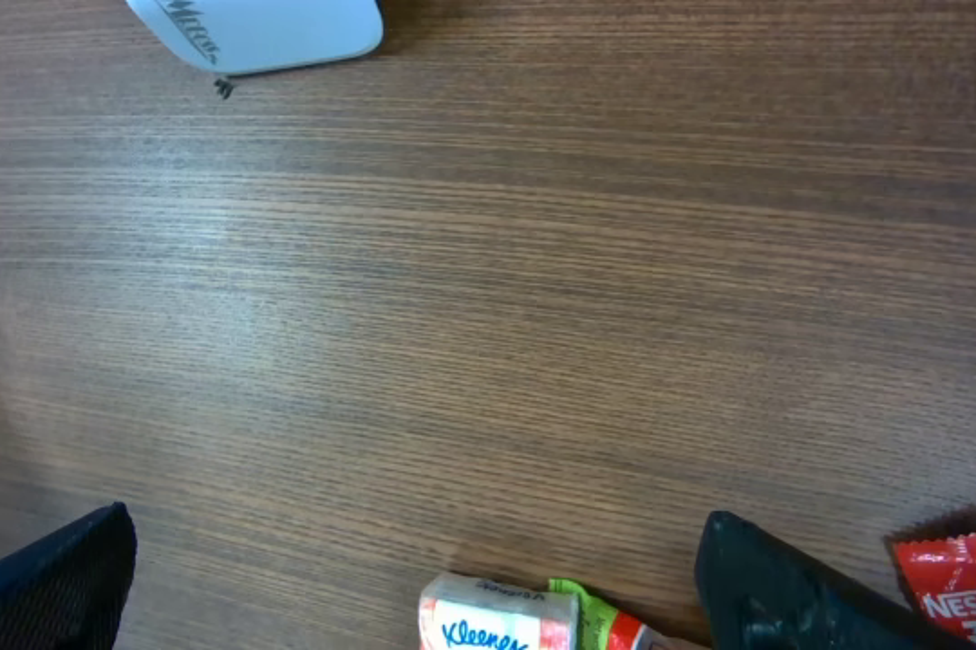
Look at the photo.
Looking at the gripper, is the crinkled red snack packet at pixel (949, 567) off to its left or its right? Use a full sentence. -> To line up with the crinkled red snack packet at pixel (949, 567), the gripper must shift right.
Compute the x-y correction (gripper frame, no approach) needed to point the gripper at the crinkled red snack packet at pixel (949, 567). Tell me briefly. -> Move the gripper 168 millimetres right and 75 millimetres down.
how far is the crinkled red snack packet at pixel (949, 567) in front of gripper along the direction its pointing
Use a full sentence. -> Projected onto the approach axis, the distance from the fingertips to the crinkled red snack packet at pixel (949, 567) comes to 64 millimetres.
